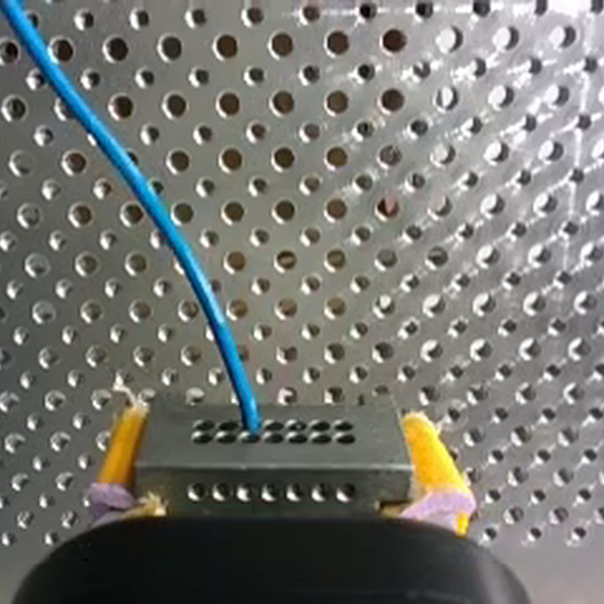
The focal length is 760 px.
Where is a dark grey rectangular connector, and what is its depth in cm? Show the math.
Location: (323, 466)
Edge pixels: (137, 458), (408, 458)
Size in pixels = 408 - 137 = 271 px
True size ~ 4.1 cm
Distance = focal length * true size / size in pixels = 760 * 4.1 / 271 = 11.5 cm
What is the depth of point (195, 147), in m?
0.288
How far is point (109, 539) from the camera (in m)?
0.081
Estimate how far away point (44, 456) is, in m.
0.338
